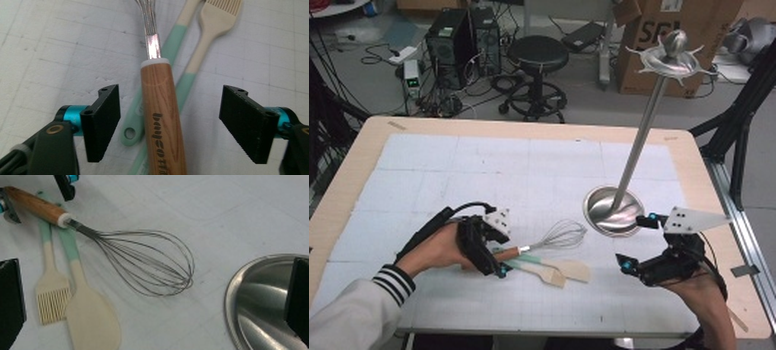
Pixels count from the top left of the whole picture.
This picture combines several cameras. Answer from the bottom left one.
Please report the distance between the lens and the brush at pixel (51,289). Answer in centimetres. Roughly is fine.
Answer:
Close to 25 centimetres.
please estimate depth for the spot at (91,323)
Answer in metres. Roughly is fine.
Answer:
Around 0.23 metres.
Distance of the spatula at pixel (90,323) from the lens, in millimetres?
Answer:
I'd estimate 231 millimetres.
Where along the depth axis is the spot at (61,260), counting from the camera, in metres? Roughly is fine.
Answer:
That's 0.28 metres.
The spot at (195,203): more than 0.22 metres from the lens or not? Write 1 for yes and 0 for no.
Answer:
1
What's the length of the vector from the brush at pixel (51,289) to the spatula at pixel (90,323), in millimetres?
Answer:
Somewhere around 51 millimetres.
